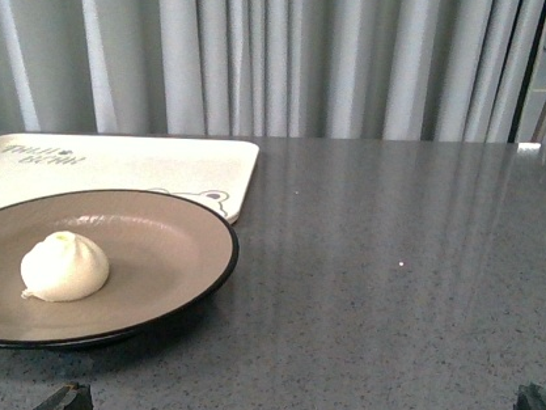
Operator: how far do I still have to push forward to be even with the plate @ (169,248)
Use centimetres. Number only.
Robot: 30.0
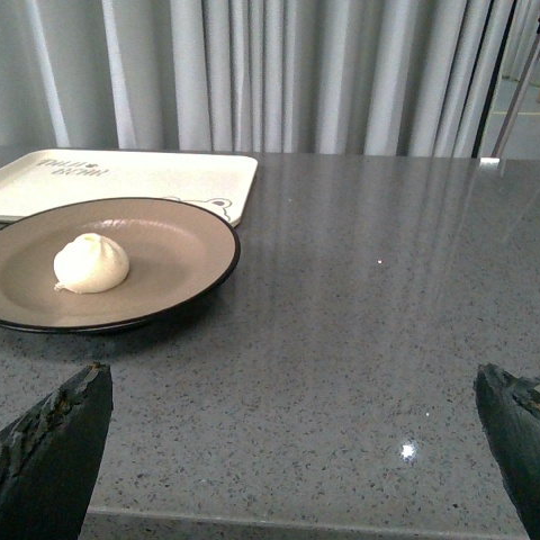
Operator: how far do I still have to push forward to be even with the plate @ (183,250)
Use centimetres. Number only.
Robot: 29.5
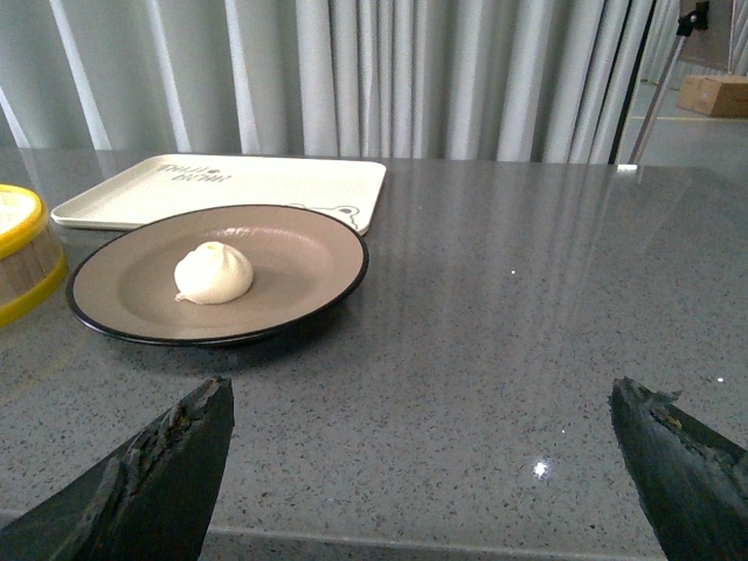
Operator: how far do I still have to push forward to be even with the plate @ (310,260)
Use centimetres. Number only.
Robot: 29.5
